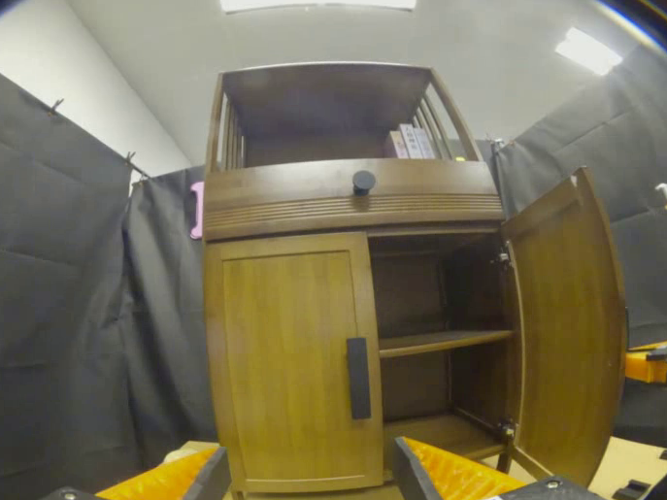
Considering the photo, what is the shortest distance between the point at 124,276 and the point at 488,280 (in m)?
0.870

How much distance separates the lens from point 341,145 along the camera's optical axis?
683 mm

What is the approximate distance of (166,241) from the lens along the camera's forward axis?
0.804m

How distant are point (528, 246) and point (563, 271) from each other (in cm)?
6.5

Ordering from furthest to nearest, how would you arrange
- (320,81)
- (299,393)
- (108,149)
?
(108,149) → (320,81) → (299,393)

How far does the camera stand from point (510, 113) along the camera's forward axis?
4.724 ft

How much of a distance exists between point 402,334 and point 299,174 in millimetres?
377

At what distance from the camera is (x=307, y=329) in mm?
327

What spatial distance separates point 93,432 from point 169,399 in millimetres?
246

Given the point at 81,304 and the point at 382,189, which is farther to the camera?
the point at 81,304

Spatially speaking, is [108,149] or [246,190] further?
[108,149]

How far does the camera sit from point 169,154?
1.214 meters

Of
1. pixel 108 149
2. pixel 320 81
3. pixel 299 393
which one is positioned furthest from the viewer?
pixel 108 149

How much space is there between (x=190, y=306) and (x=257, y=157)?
1.544ft

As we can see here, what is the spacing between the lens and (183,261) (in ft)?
2.607

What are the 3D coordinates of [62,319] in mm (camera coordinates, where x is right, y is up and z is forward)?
(-588, -152, 470)

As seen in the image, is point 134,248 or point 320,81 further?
point 134,248

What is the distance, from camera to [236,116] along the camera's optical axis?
574 mm

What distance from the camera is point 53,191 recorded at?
0.497 m

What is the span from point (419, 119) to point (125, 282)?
35.11 inches

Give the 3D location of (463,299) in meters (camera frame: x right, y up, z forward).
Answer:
(0.224, -0.089, 0.493)

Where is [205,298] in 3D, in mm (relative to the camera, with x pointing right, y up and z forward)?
(-144, -60, 324)

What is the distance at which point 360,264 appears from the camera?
350 millimetres
